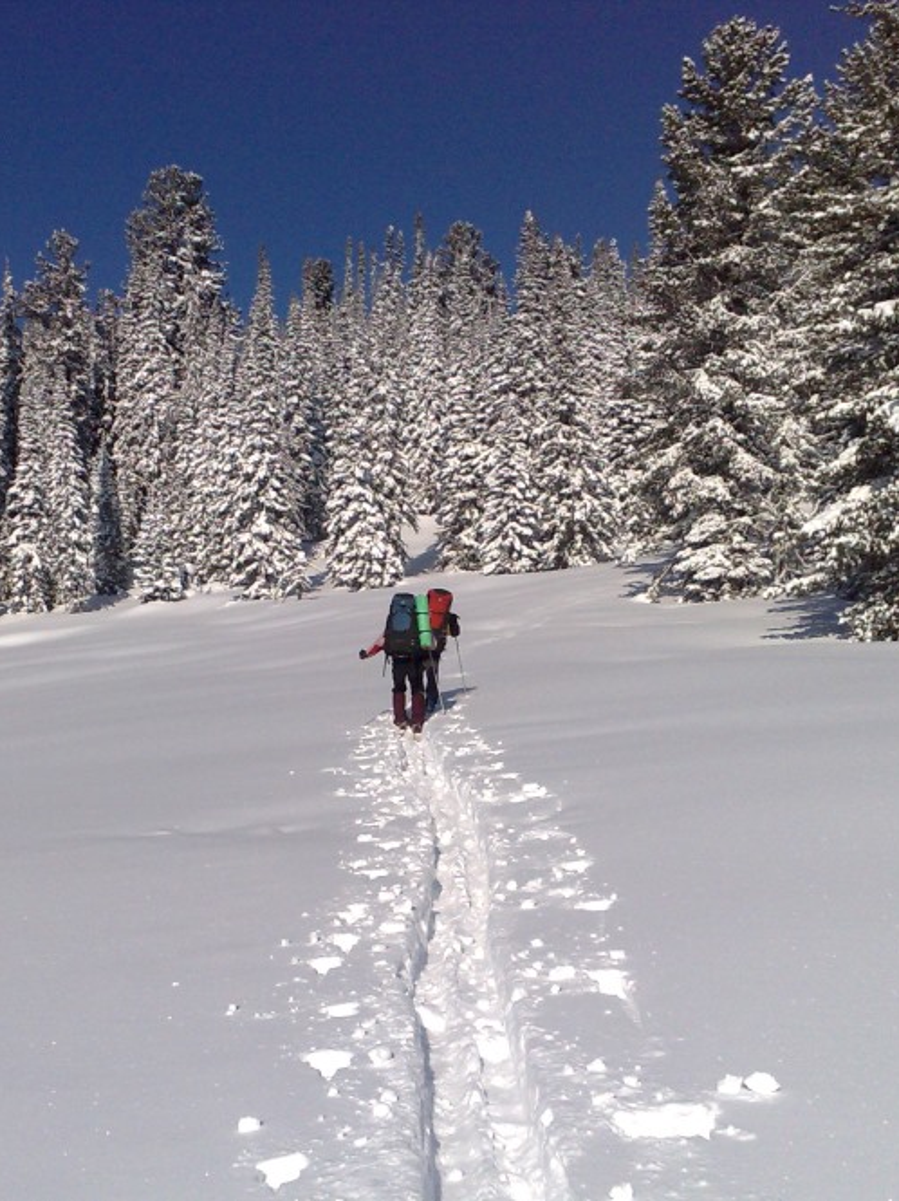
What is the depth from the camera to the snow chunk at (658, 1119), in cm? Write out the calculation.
Edge pixels: (611, 1122), (717, 1119)
Actual span across the view ≈ 37.1 cm
Span in pixels = √((717 − 611)² + (1122 − 1119)²) = 106 px
Focal length ≈ 1030 px
Depth = focal length × actual span ÷ span in pixels = 1030 × 37.1 ÷ 106 = 360.5 cm
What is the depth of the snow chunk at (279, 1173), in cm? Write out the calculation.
Edge pixels: (262, 1179), (307, 1158)
Actual span across the view ≈ 16.9 cm
Span in pixels = √((307 − 262)² + (1179 − 1158)²) = 50 px
Depth = focal length × actual span ÷ span in pixels = 1030 × 16.9 ÷ 50 = 348.1 cm
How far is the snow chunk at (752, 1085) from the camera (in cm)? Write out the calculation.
Edge pixels: (717, 1090), (780, 1084)
Actual span across the view ≈ 23.2 cm
Span in pixels = √((780 − 717)² + (1090 − 1084)²) = 63 px
Depth = focal length × actual span ÷ span in pixels = 1030 × 23.2 ÷ 63 = 379.3 cm
